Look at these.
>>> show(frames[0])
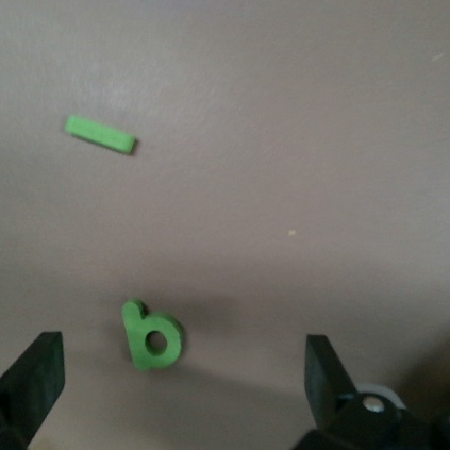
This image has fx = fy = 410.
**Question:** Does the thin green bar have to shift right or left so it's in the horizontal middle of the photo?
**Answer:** right

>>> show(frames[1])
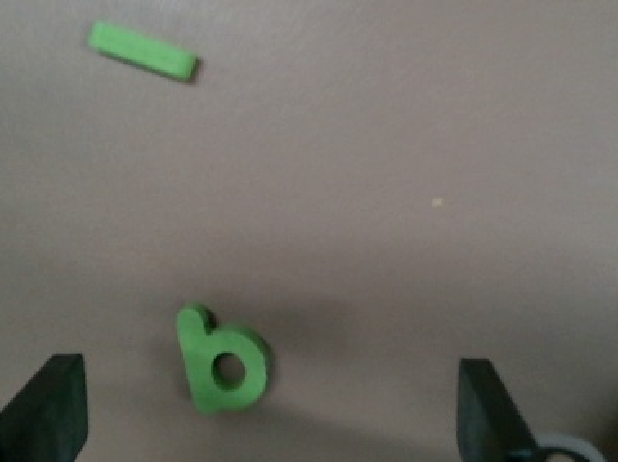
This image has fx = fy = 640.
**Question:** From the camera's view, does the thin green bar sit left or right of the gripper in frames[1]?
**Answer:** left

